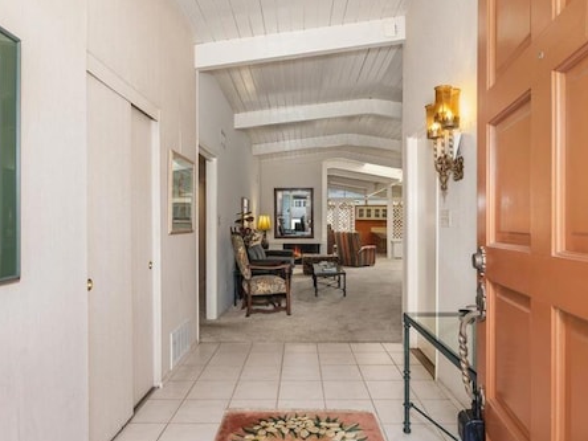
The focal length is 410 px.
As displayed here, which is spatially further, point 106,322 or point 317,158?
point 317,158

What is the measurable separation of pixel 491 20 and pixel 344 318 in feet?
14.8

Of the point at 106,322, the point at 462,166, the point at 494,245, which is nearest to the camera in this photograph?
the point at 494,245

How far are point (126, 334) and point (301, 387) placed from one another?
4.27 ft

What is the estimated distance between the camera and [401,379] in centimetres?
311

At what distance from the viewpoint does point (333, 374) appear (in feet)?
10.7

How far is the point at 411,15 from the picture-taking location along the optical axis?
3588 mm

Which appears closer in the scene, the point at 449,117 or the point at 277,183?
the point at 449,117

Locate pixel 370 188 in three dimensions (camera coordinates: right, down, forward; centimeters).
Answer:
(280, -115, 1521)

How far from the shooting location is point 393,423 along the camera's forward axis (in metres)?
2.42

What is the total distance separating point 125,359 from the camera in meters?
2.39

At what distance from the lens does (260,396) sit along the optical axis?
111 inches

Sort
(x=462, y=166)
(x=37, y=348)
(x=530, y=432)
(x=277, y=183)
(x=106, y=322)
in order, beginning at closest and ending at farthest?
(x=530, y=432) → (x=37, y=348) → (x=106, y=322) → (x=462, y=166) → (x=277, y=183)

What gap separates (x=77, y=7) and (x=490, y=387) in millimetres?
2191

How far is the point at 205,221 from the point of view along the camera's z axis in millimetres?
5421

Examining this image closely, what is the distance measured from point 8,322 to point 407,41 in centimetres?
366

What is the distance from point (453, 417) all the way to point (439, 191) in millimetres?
1533

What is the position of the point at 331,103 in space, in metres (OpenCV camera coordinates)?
(0.57, -1.74, 6.27)

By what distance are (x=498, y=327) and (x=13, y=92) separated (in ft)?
5.51

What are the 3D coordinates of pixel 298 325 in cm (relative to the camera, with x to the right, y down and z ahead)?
(6, 124, 486)

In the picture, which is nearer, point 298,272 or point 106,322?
point 106,322

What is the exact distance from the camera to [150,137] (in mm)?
2990

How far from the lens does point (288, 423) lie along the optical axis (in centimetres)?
241
